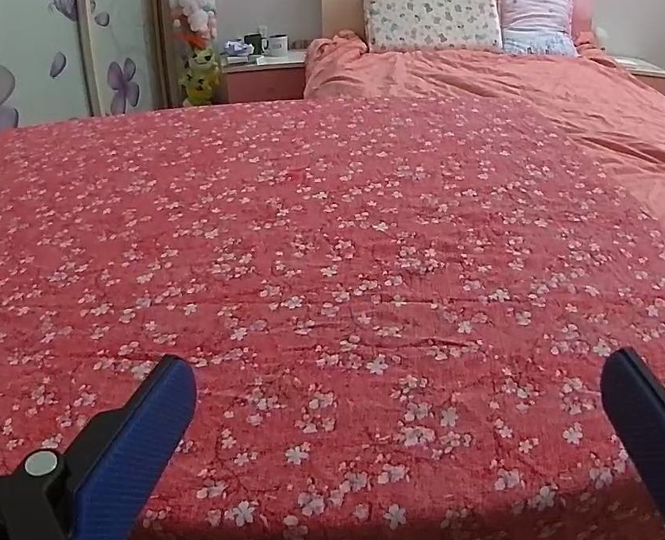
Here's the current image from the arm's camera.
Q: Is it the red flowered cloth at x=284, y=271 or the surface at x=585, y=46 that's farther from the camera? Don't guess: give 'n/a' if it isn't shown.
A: the surface at x=585, y=46
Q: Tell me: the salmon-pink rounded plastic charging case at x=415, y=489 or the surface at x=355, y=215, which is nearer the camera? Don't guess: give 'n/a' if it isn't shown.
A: n/a
